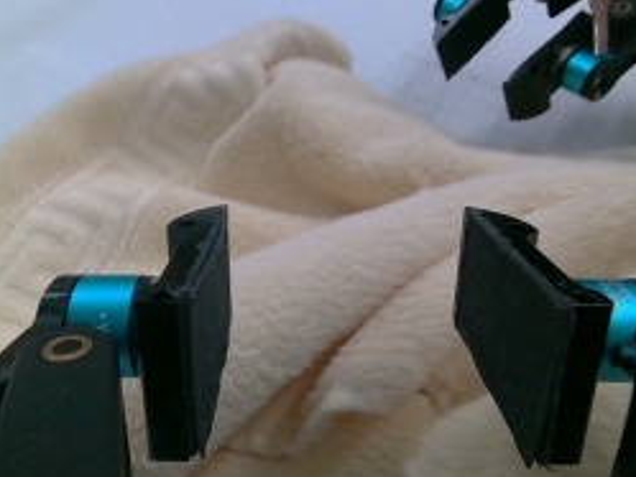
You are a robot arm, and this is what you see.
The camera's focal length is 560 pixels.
Question: what depth is the spot at pixel x=187, y=345 at
[inches] Return JSON.
Answer: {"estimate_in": 2.9}

Question: what depth is the spot at pixel x=42, y=1 at
[inches] Return JSON.
Answer: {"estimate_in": 14.1}

Question: Give me the range from the camera to the towel at x=325, y=174. [inches] Return JSON.
Answer: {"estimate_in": 8.4}

Question: Please tell me the depth of the spot at pixel x=233, y=404 as seen from the camera. [inches] Return JSON.
Answer: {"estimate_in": 6.1}

Question: distance from camera to the spot at pixel x=266, y=149? [inches] Return JSON.
Answer: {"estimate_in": 8.6}

Question: Tell me the distance between the camera and the spot at pixel x=318, y=95. [inches] Return JSON.
Answer: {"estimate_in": 8.9}

Question: Give me the depth of the spot at pixel x=246, y=437. [inches] Return JSON.
Answer: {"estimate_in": 6.5}

Question: Find the depth of the spot at pixel x=573, y=144. [inches] Return JSON.
Answer: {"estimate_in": 12.0}

